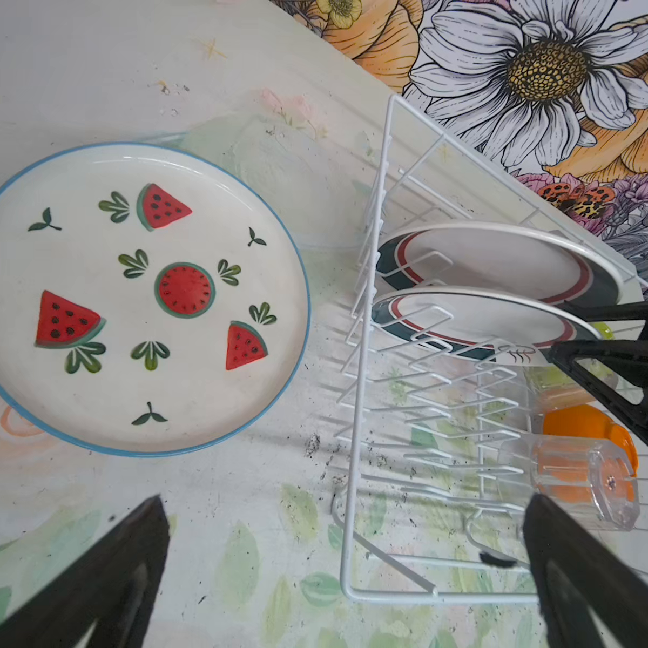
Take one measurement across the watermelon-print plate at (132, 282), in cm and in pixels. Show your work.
Real size ≈ 20.0 cm
Opposite edges: (133, 143), (133, 455)
Apparent size = 455 − 143 = 312 px
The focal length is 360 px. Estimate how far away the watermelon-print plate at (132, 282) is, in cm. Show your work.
Depth = focal length × real size ÷ apparent size = 360 × 20.0 ÷ 312 = 23.1 cm
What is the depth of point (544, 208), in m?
0.655
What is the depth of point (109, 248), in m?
0.244
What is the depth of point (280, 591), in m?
0.255
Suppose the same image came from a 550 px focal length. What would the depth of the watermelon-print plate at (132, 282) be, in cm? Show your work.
Depth = focal length × real size ÷ apparent size = 550 × 20.0 ÷ 312 = 35.3 cm
